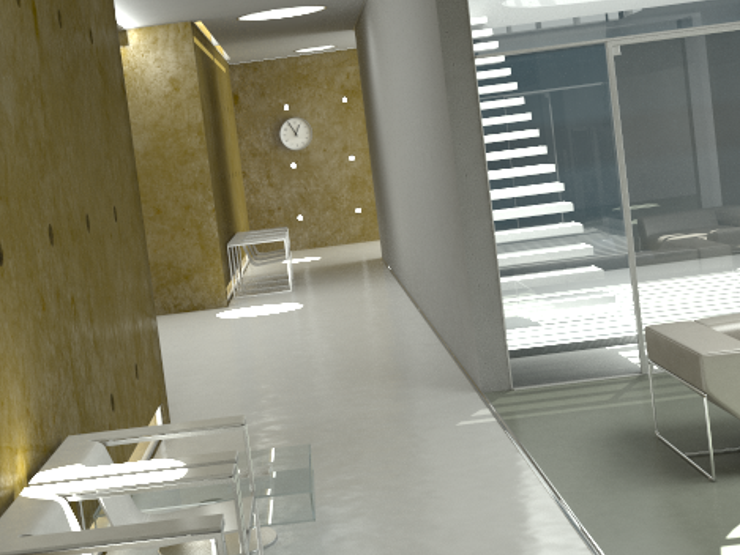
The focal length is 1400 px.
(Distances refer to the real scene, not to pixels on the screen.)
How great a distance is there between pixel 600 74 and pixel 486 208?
109 centimetres

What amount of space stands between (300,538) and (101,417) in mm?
1141

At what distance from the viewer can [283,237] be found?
16960mm

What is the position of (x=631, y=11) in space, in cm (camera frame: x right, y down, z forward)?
(162, -165, 883)

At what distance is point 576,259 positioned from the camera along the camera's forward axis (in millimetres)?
8953

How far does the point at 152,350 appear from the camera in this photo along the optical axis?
867cm

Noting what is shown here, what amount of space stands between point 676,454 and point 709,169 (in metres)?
2.63

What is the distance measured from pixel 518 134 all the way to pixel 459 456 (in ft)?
8.01

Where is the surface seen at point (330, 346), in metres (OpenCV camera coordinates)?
(-0.34, 0.58, 11.91)

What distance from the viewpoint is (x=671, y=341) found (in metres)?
6.71

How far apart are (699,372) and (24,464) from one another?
3.03 meters

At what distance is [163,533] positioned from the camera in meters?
3.84

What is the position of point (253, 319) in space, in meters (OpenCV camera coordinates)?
(-1.22, 0.44, 14.55)

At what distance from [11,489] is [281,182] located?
63.8 feet

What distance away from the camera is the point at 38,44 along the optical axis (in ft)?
19.8

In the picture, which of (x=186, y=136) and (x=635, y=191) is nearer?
(x=635, y=191)

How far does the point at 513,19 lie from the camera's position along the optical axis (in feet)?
28.9

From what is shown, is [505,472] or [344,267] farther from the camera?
[344,267]

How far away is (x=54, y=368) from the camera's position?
5510mm

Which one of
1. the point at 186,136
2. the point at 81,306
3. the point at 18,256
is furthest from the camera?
the point at 186,136

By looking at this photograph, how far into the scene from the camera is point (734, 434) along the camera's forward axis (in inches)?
281

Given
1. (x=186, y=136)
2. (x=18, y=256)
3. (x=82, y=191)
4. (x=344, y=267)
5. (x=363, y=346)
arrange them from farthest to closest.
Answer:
(x=344, y=267), (x=186, y=136), (x=363, y=346), (x=82, y=191), (x=18, y=256)
